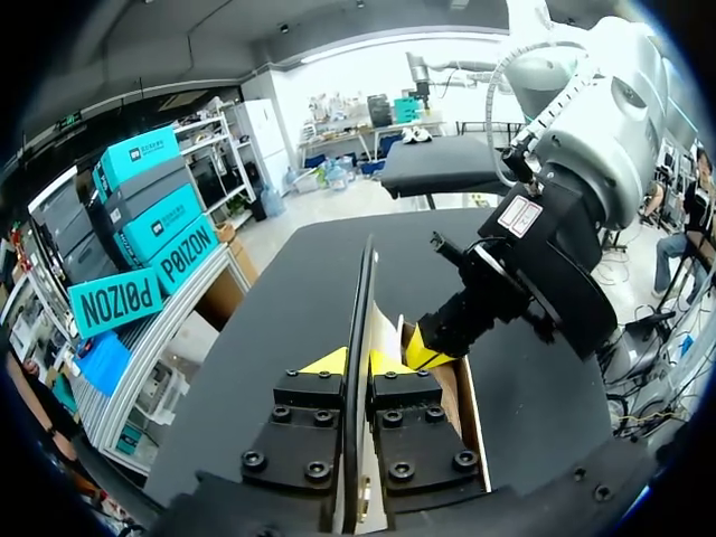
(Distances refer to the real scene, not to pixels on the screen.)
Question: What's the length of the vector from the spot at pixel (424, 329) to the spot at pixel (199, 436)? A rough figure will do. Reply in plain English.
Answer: I get 39 cm.

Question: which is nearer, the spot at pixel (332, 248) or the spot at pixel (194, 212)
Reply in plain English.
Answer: Looks like the spot at pixel (332, 248).

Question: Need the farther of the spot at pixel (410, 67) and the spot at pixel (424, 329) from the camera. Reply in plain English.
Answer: The farther one is the spot at pixel (410, 67).

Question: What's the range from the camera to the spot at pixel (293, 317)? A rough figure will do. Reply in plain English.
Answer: Looks like 45 cm.

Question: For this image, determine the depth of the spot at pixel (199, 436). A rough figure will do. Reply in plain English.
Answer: Its depth is about 25 cm.

